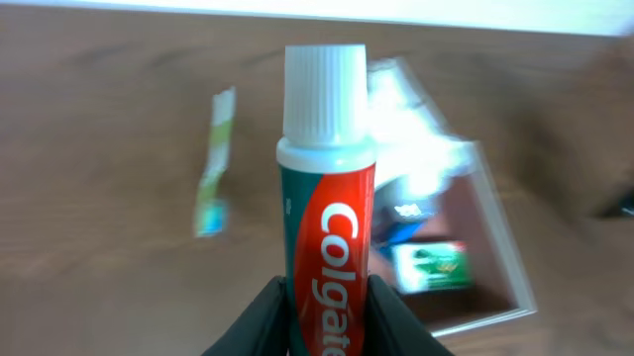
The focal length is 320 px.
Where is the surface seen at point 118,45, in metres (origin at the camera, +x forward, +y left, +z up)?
(0.415, 0.263, 0.173)

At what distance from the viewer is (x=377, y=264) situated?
1.251ft

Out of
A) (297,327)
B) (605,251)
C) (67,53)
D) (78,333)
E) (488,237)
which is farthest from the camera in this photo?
(605,251)

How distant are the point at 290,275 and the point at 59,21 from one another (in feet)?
1.700

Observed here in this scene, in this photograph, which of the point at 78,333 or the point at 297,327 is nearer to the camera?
the point at 297,327

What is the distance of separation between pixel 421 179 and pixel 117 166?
324 mm

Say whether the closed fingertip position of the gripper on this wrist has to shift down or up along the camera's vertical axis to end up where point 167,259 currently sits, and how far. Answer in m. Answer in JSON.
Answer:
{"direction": "down", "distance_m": 0.050}

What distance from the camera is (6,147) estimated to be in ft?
1.100

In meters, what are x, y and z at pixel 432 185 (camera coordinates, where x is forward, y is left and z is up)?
(0.292, -0.102, -0.006)

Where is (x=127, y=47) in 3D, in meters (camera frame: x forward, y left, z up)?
(0.417, 0.252, 0.171)

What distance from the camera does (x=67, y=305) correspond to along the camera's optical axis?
0.295 m

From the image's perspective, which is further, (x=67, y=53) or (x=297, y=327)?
(x=67, y=53)

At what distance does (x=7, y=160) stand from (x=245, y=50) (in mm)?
302

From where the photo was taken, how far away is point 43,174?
0.334 metres

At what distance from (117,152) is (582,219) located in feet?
2.163

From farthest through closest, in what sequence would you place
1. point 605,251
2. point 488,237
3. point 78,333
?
point 605,251 > point 488,237 > point 78,333

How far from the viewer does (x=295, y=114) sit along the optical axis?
63mm

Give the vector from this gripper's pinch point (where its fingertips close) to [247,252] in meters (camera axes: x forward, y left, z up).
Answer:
(0.259, 0.079, -0.048)

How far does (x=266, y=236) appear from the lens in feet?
1.200

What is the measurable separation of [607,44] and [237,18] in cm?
81.0

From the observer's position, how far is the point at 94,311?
29.9 cm

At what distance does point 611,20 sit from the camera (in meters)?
0.676

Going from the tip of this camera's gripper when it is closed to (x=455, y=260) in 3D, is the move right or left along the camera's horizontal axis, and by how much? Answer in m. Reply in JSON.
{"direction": "right", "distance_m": 0.162}

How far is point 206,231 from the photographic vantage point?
35.1cm

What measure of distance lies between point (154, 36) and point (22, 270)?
0.316 meters

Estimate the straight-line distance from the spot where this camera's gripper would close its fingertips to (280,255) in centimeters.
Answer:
27.4

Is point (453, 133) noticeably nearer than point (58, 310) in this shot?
No
